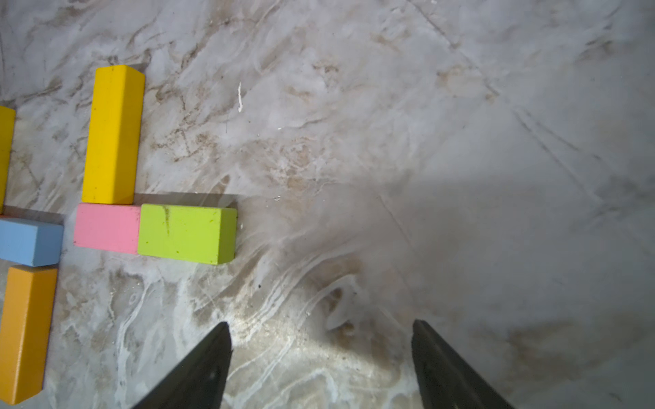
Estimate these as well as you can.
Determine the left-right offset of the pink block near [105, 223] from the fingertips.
144 millimeters to the left
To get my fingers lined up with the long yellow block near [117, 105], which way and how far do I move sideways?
141 millimeters to the left
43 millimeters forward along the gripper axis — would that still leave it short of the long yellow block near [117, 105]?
yes
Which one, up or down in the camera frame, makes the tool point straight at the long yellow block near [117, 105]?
up
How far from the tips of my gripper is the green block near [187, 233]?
around 94 millimeters
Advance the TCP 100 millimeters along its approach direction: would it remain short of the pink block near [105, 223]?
no
